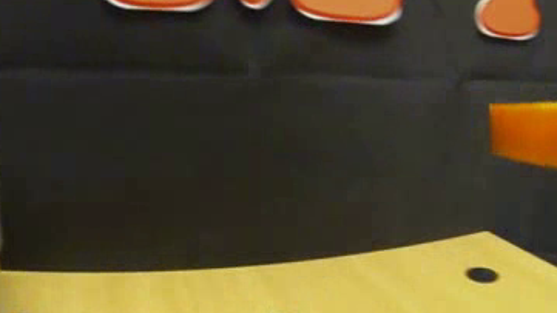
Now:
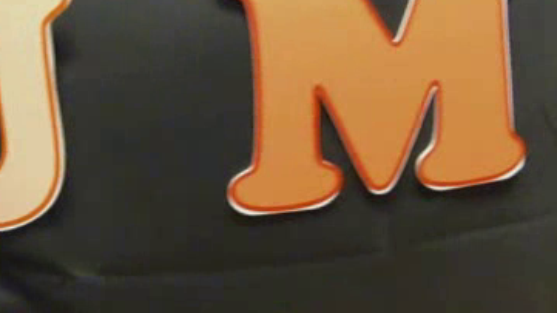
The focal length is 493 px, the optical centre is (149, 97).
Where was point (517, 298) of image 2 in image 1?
[386, 155]
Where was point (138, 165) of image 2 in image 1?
out of view
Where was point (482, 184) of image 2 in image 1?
[355, 23]
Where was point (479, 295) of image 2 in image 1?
[346, 141]
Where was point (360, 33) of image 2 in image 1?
out of view
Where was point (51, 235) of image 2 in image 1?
out of view
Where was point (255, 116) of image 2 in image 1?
out of view
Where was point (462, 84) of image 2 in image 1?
out of view
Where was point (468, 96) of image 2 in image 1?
out of view
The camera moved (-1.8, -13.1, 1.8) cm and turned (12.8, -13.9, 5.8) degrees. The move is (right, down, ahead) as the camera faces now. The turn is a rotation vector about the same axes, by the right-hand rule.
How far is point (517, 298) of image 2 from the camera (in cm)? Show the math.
In image 1: (386, 155)
Lens distortion: too large to triangulate
Estimated depth ≈ 47.4 cm
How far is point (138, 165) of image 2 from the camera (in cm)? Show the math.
In image 1: out of view, so can't triangulate
Estimated depth ≈ 53.5 cm
